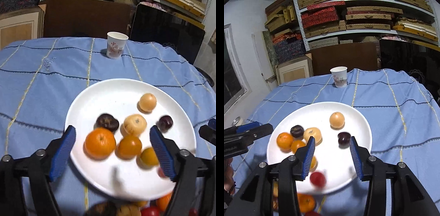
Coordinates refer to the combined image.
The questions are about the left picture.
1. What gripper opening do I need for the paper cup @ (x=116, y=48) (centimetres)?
It measures about 6.0 centimeters.
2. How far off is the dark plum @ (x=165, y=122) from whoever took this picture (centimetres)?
The camera is 23.7 centimeters from the dark plum @ (x=165, y=122).
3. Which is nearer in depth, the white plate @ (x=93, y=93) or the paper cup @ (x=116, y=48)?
The white plate is closer to the camera.
